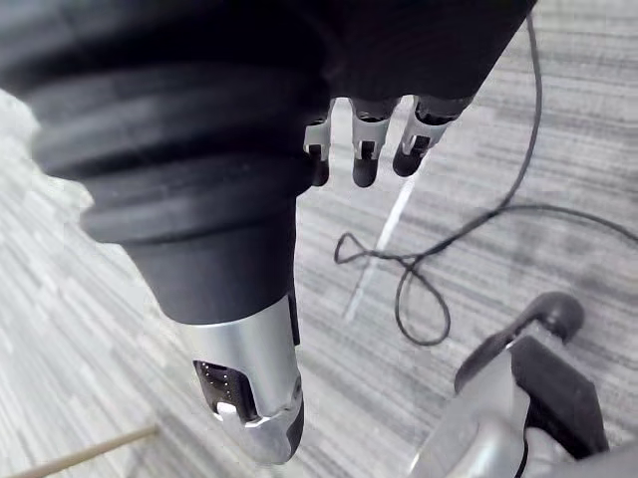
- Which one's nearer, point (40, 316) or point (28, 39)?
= point (28, 39)
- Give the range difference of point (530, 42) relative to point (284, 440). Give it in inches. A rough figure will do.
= 15
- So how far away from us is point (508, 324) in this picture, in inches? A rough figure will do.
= 17
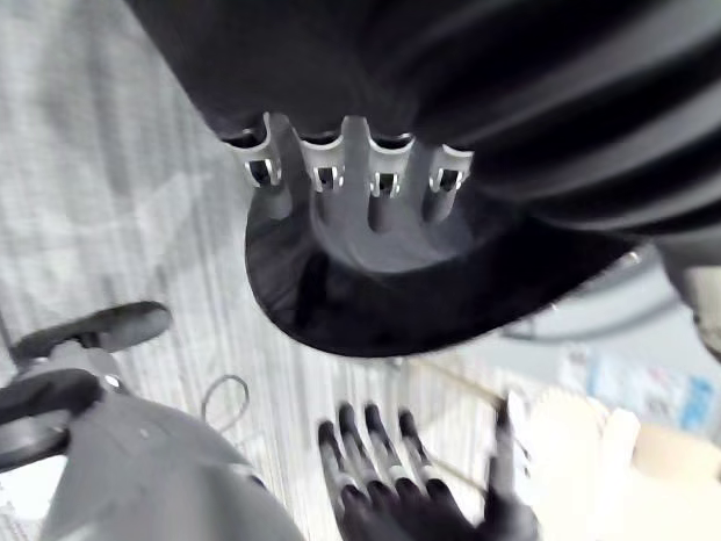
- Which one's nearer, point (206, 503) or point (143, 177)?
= point (206, 503)
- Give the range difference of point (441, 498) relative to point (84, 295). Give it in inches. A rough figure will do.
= -11
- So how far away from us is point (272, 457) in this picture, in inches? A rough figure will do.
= 29
